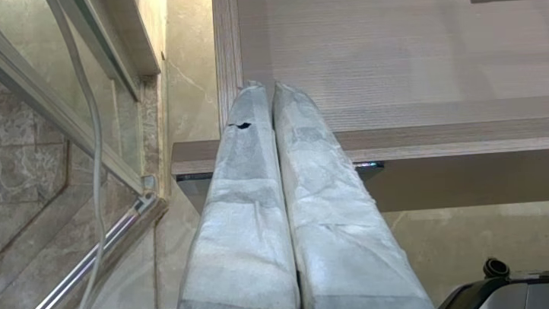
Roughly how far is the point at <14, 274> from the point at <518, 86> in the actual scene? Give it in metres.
0.622 metres

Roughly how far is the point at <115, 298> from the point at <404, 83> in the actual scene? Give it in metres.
0.454 metres

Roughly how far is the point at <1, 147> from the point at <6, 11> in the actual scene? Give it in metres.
0.463 metres

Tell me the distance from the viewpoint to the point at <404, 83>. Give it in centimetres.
46.9 centimetres

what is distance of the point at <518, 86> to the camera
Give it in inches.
18.8 inches

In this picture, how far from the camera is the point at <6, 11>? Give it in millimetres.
265 millimetres

